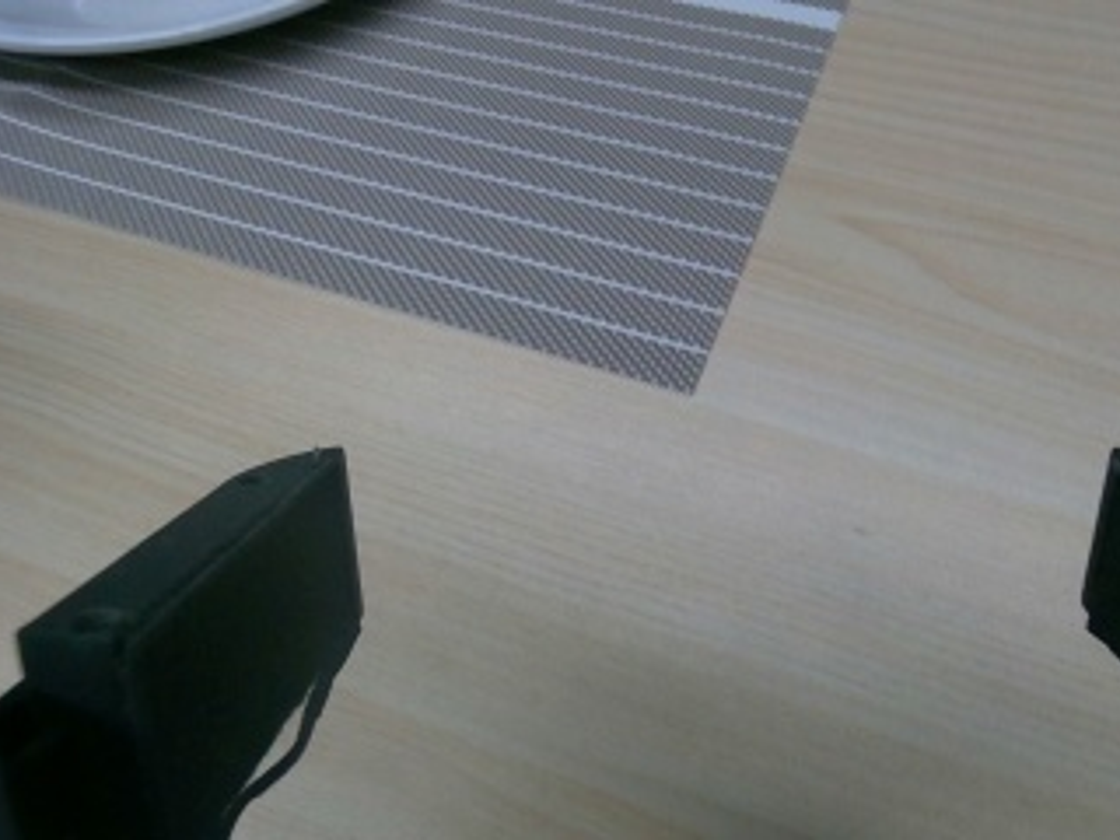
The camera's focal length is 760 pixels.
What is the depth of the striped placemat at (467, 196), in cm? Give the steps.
Actual size ≈ 20.8 cm
Endpoints: (15, 196), (768, 196)
Size in pixels = 768 − 15 = 753 px
Distance from the camera = focal length × actual size / size in pixels = 760 × 20.8 / 753 = 21.0 cm
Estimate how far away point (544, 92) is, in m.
0.23
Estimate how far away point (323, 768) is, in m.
0.13
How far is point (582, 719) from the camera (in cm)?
13.7
